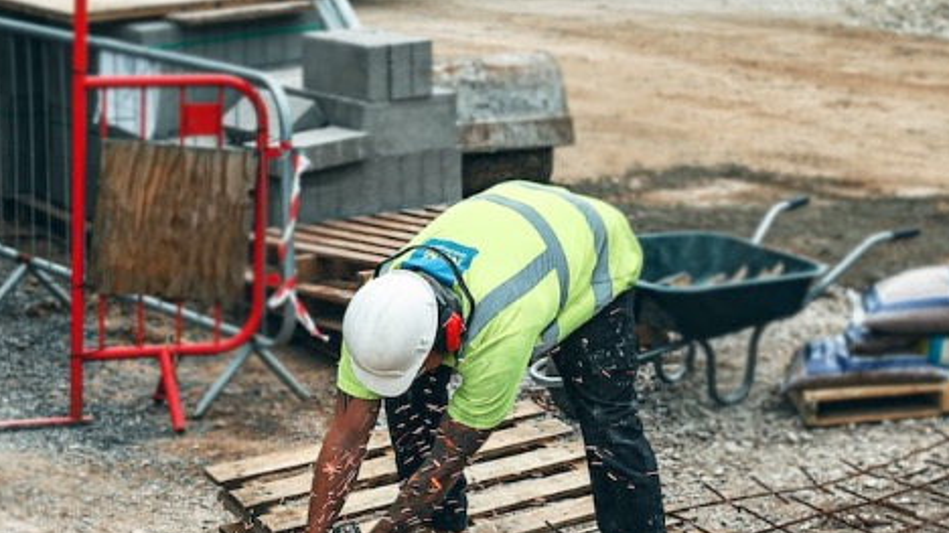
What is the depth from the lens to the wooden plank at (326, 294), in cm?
825.8
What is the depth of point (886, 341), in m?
8.273
